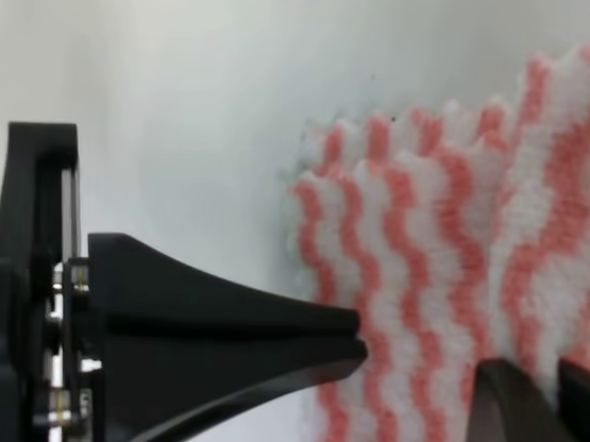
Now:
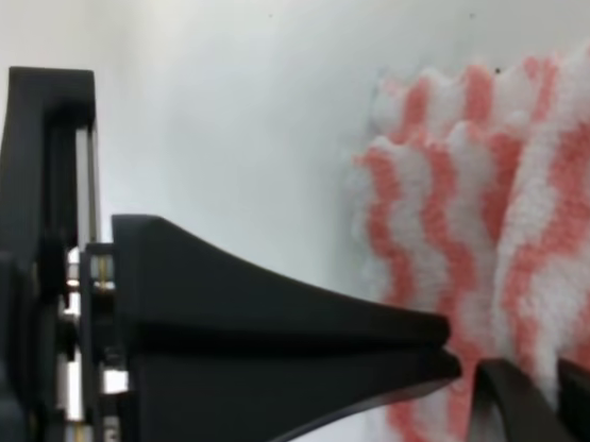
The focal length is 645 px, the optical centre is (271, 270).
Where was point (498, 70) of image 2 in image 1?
[393, 119]
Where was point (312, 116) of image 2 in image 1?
[255, 155]
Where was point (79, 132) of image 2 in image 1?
[64, 171]
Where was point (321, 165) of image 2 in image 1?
[263, 194]
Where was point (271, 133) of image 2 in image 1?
[223, 169]
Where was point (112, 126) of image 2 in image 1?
[94, 164]
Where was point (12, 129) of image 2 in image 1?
[14, 166]
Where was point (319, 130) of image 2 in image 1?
[260, 166]
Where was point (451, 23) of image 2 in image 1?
[357, 84]
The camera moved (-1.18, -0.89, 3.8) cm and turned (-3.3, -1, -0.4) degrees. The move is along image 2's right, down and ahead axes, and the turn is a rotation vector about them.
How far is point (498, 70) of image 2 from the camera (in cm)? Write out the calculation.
In image 1: (393, 119)
Lens distortion: small
Without the rotation = (393, 119) rotated by (3.3, 1, 0.4) degrees = (408, 80)
Parallax in x = 408 - 498 = -90 px
Pixels from centre = 408 - 271 = 137 px
Depth = (focal length * move right - pixels from centre * move ahead) / parallax = (645 * (-1.18) - 137 * 3.8) / (-90) = (-761.1 - 520.6) / (-90) = -1281.7 / (-90) = 14.2 cm
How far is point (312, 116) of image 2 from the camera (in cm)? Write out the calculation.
In image 1: (255, 155)
Lens distortion: small
Without the rotation = (255, 155) rotated by (3.3, 1, 0.4) degrees = (267, 116)
Parallax in x = 267 - 312 = -45 px
Pixels from centre = 267 - 271 = -4 px
Depth = (focal length * move right - pixels from centre * move ahead) / parallax = (645 * (-1.18) - (-4) * 3.8) / (-45) = (-761.1 - (-15.2)) / (-45) = -745.9 / (-45) = 16.6 cm
